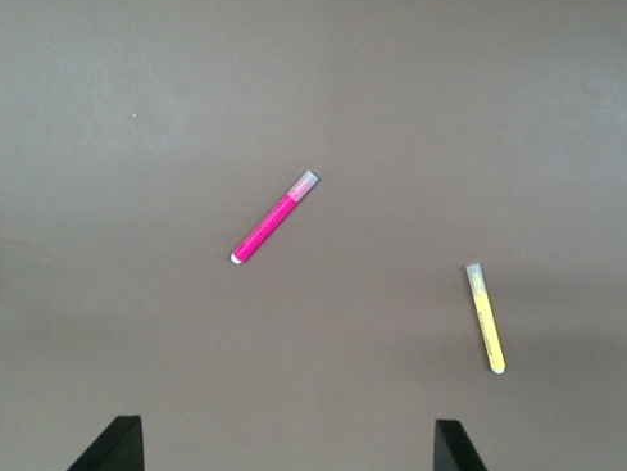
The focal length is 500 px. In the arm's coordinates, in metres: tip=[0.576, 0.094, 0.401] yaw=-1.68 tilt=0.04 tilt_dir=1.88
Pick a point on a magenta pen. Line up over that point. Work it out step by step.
Magenta pen: at (285, 205)
Where the gripper would land: (326, 254)
Offset right in the image ≈ -0.044 m
Offset up in the image ≈ 0.056 m
Image right, in the arm's axes = (cos(yaw), sin(yaw)) = (cos(-1.68), sin(-1.68)) = (-0.109, -0.994)
Image up, in the arm's axes = (-sin(yaw), cos(yaw)) = (0.994, -0.109)
Move = offset right · image right + offset up · image up = -0.044 · (-0.109, -0.994) + 0.056 · (0.994, -0.109) = (0.060, 0.038) m
Goal = tip + move = (0.576, 0.094) + (0.060, 0.038) = (0.636, 0.132) m
Length of the move = √(0.060² + 0.038²) = 0.071 m
Lined up already (within 0.02 m)? 0.071 ≥ 0.02, so no
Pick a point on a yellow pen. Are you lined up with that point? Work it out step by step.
Yellow pen: at (475, 272)
Where the gripper would land: (326, 254)
Offset right in the image ≈ 0.168 m
Offset up in the image ≈ -0.022 m
Image right, in the arm's axes = (cos(yaw), sin(yaw)) = (cos(-1.68), sin(-1.68)) = (-0.109, -0.994)
Image up, in the arm's axes = (-sin(yaw), cos(yaw)) = (0.994, -0.109)
Move = offset right · image right + offset up · image up = 0.168 · (-0.109, -0.994) + (-0.022) · (0.994, -0.109) = (-0.040, -0.165) m
Goal = tip + move = (0.576, 0.094) + (-0.040, -0.165) = (0.536, -0.071) m
Length of the move = √((-0.040)² + (-0.165)²) = 0.170 m
Lined up (within 0.02 m)? 0.170 ≥ 0.02, so no
